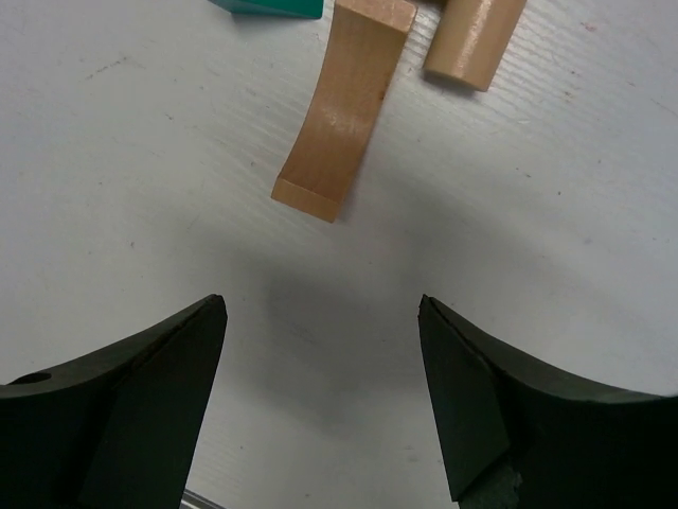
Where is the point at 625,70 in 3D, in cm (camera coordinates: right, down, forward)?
(10.0, -6.7, 14.4)

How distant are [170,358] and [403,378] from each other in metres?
0.126

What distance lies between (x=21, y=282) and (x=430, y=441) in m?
0.225

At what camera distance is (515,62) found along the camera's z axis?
14.7 centimetres

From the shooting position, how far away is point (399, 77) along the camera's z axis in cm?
15.4

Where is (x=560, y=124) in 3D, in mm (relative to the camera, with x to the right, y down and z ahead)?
(82, -51, 152)

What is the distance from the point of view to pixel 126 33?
0.161 meters

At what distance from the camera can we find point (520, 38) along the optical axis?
145 mm

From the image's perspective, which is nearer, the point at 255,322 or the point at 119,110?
the point at 119,110

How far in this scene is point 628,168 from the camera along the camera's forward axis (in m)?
0.155

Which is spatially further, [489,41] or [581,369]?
[581,369]

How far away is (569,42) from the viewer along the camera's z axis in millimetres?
143

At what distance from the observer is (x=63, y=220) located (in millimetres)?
194

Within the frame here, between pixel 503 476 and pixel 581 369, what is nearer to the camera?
pixel 503 476

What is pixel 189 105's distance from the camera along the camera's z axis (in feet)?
0.549

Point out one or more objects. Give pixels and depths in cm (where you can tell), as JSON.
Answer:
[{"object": "teal block", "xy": [270, 7]}, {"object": "arched tan block", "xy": [344, 111], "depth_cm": 15.1}, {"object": "tan cylinder", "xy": [471, 44], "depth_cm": 12.8}]

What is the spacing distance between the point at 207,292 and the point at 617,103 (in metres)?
0.185
